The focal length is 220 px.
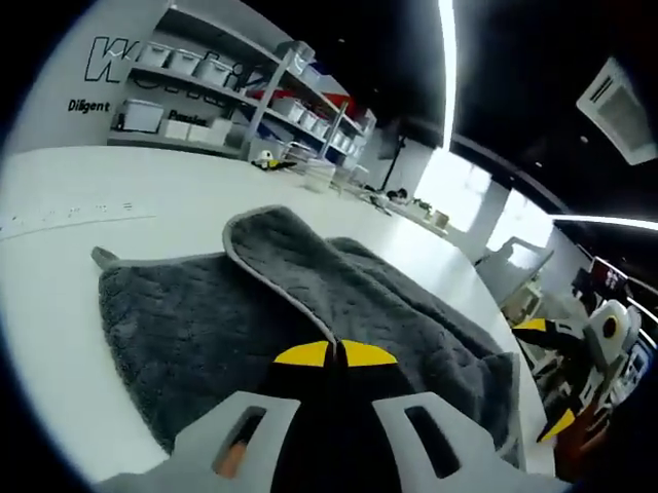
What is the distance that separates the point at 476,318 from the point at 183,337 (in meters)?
0.436

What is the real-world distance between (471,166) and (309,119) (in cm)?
474.8

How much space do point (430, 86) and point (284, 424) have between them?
448.2 cm

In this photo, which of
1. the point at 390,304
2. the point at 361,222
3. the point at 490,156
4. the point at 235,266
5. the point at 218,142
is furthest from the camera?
the point at 490,156

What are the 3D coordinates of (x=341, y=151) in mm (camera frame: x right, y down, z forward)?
(176, -1872, 4053)

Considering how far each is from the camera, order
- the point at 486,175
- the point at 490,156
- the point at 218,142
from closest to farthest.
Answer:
the point at 218,142
the point at 490,156
the point at 486,175

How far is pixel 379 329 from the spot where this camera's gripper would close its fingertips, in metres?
0.069

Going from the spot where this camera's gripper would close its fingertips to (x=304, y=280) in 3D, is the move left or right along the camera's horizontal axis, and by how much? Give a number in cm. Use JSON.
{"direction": "left", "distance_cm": 2.3}

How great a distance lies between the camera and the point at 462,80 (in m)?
2.238

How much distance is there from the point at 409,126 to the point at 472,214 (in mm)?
3025

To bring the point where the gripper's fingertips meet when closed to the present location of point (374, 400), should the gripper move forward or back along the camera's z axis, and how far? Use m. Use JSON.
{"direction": "back", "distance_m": 0.062}

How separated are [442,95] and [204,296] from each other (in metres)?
4.566

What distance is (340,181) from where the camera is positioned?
42.75 inches

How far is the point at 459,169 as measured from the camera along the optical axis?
5.101 metres

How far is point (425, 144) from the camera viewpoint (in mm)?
5463

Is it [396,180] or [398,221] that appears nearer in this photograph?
[398,221]

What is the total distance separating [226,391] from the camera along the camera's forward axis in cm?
8.4

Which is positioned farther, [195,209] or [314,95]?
[314,95]

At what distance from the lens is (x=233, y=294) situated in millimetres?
150

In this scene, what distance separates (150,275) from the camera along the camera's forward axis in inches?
4.52

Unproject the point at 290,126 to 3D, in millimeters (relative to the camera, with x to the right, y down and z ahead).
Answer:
(-682, -1906, 3081)

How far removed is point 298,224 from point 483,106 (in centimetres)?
434.5

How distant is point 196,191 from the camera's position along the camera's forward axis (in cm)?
34.2

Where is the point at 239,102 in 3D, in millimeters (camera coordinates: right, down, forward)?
(-1138, -1738, 2038)

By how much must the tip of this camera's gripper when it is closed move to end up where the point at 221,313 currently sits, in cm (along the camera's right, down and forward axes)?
(-7.3, -0.4, 0.4)

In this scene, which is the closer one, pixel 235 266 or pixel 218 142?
pixel 235 266

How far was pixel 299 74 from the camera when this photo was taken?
2106 mm
